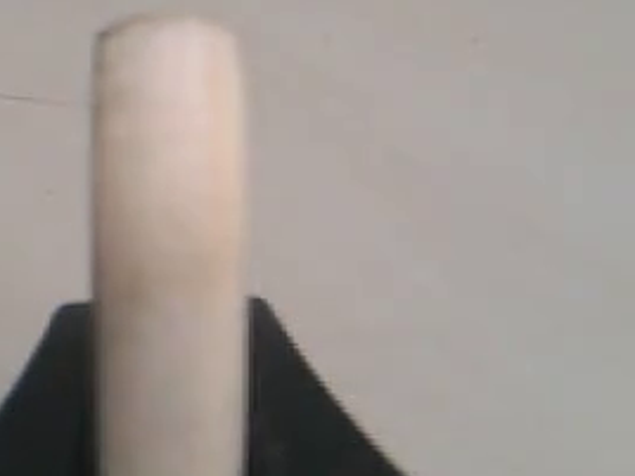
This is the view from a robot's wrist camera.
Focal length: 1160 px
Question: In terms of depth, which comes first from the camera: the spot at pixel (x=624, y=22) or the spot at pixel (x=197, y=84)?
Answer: The spot at pixel (x=197, y=84)

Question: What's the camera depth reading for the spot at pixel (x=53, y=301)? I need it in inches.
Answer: About 15.3 in

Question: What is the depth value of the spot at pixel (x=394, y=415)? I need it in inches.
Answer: About 13.5 in

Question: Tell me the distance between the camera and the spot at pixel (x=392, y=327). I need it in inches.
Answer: About 14.5 in

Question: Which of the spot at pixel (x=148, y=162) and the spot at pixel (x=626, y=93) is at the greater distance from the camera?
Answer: The spot at pixel (x=626, y=93)

